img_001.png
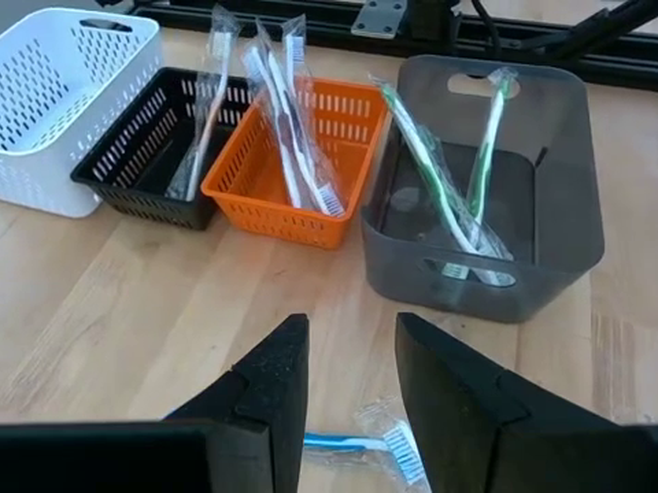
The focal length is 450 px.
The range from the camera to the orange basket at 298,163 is 14 inches.
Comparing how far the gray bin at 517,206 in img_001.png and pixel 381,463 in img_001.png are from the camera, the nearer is pixel 381,463 in img_001.png.
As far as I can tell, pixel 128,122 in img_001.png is 15 inches from the camera.
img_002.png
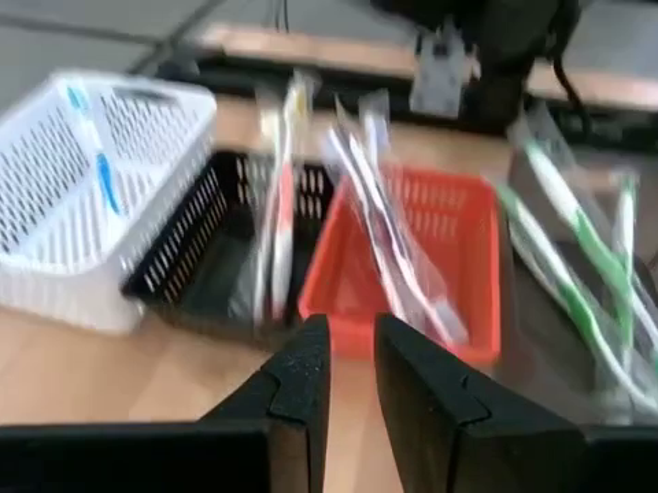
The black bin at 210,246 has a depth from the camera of 14 inches.
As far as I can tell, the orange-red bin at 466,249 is 14 inches from the camera.
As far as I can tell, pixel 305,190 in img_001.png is 14 inches from the camera.
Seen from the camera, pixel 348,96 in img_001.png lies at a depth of 15 inches.
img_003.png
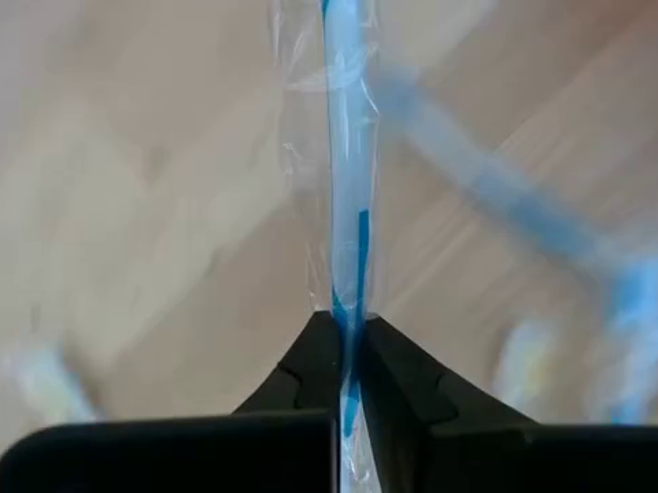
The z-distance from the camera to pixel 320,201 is 8 inches.
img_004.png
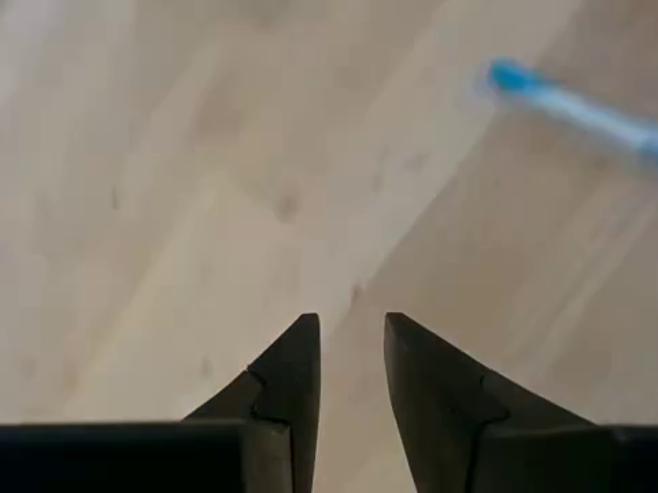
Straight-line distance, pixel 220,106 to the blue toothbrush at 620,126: 7 inches.
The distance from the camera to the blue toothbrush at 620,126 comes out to 7 inches.
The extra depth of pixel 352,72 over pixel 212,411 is 5 inches.
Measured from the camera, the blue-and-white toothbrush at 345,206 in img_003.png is 8 inches away.
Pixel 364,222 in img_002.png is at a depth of 12 inches.
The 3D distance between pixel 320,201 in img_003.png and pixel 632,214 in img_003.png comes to 5 inches.
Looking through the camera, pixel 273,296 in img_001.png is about 13 inches away.
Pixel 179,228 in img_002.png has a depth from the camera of 12 inches.
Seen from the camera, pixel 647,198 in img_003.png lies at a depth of 8 inches.
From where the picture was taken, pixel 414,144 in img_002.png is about 18 inches away.
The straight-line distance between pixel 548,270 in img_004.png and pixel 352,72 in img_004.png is 5 inches.
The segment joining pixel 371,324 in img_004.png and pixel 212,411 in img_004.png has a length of 6 inches.
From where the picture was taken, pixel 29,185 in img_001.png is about 13 inches away.
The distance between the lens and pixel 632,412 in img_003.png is 8 inches.
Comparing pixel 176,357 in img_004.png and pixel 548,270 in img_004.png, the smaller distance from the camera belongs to pixel 548,270 in img_004.png.
